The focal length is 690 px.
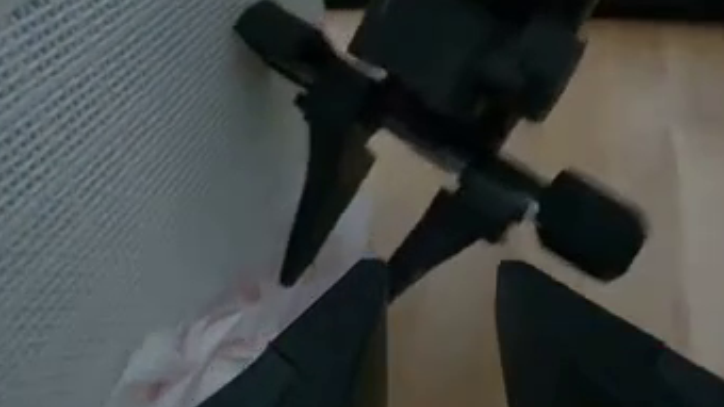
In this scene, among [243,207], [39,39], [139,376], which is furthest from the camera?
[243,207]

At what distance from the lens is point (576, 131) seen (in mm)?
471

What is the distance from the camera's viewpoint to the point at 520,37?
0.745 feet

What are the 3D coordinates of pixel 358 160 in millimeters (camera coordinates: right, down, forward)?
(-1, -18, 293)

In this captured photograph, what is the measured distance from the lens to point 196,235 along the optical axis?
270 millimetres

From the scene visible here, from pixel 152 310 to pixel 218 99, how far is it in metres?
0.083

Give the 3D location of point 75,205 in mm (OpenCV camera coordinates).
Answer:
(-84, 1, 204)

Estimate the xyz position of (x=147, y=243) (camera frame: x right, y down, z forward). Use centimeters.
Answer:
(-7.4, 1.4, 24.1)

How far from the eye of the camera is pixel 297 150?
345 millimetres

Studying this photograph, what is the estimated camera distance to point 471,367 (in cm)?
32.1

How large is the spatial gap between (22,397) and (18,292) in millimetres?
31

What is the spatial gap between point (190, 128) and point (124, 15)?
0.177ft

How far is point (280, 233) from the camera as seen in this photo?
0.339 m

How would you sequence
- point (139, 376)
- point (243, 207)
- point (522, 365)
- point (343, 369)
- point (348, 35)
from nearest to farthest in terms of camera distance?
point (343, 369), point (522, 365), point (139, 376), point (243, 207), point (348, 35)

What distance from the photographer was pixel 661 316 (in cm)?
33.2

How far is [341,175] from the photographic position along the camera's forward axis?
28.4 centimetres

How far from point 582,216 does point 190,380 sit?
15.0 cm

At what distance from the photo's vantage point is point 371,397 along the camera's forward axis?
0.081 meters

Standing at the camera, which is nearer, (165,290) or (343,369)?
(343,369)

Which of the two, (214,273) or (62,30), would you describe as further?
(214,273)

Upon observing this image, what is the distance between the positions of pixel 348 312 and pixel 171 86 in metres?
0.174

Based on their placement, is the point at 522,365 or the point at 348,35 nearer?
the point at 522,365

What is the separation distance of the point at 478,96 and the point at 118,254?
128mm
